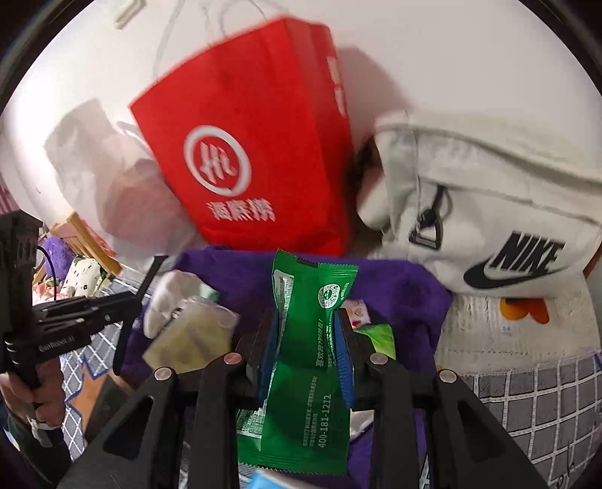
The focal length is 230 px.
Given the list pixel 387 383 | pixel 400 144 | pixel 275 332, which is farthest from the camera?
pixel 400 144

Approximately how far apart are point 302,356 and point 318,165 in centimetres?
15.4

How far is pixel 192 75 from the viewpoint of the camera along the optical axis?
145 mm

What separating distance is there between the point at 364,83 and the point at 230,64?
16.3 cm

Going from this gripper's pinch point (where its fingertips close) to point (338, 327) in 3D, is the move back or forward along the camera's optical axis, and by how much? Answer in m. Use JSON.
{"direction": "back", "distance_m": 0.026}

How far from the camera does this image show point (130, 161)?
263 millimetres

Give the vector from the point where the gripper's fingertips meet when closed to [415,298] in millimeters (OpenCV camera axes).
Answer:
(101, 2, 66)

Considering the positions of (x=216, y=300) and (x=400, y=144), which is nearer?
(x=400, y=144)

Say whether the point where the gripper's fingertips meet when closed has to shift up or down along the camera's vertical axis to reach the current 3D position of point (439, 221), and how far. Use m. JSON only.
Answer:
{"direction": "up", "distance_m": 0.068}

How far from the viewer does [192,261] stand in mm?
314

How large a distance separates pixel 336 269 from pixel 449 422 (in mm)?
105

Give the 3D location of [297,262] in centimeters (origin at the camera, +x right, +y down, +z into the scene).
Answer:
(-0.5, 0.4, 13.9)

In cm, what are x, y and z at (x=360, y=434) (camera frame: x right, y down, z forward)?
(4.3, 14.2, 14.0)

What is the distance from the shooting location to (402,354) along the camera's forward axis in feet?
0.56

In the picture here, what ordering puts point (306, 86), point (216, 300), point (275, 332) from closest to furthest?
point (275, 332) → point (306, 86) → point (216, 300)

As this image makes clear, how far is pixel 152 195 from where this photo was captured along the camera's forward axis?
0.964ft

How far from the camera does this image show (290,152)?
186 millimetres

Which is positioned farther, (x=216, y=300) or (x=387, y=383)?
(x=216, y=300)

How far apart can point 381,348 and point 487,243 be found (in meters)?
0.13

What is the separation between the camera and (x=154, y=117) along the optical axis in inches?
7.32

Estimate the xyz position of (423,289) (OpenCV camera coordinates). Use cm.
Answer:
(11.0, 3.1, 19.6)

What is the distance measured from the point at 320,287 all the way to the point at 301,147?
12.1 centimetres

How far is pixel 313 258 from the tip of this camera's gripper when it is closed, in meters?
0.13

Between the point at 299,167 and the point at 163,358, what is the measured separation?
24.3cm

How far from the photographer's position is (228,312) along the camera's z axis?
21.9 centimetres

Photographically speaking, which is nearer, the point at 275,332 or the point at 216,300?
the point at 275,332

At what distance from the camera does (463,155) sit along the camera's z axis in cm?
14.3
